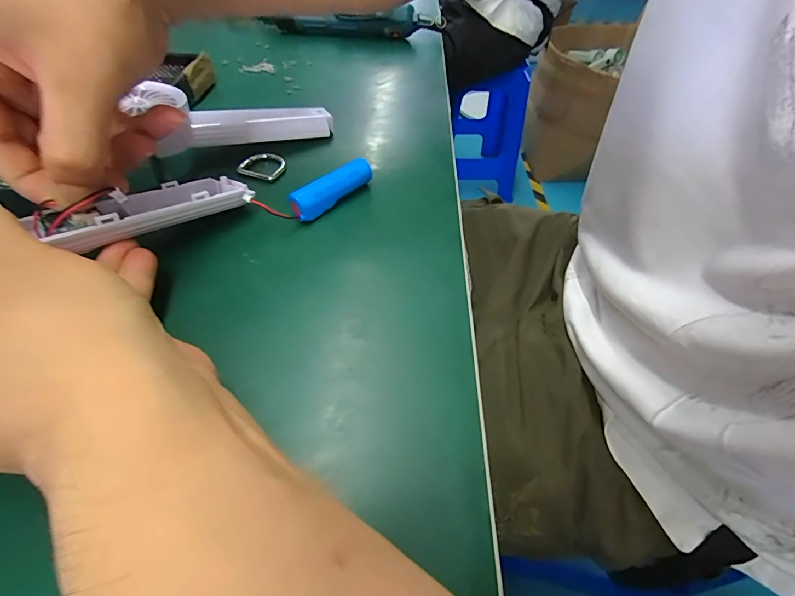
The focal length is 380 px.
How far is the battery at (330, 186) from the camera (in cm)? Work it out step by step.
Endpoints: (293, 210), (371, 169)
Actual size: about 6.2 cm
Apparent size = sqrt((371 - 293)^2 + (210 - 169)^2) = 88 px
Depth = focal length * actual size / apparent size = 380 * 6.2 / 88 = 26.8 cm
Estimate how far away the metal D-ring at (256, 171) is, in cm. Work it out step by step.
Endpoints: (242, 160), (285, 171)
Actual size: about 3.4 cm
Apparent size = sqrt((285 - 242)^2 + (171 - 160)^2) = 44 px
Depth = focal length * actual size / apparent size = 380 * 3.4 / 44 = 29.4 cm
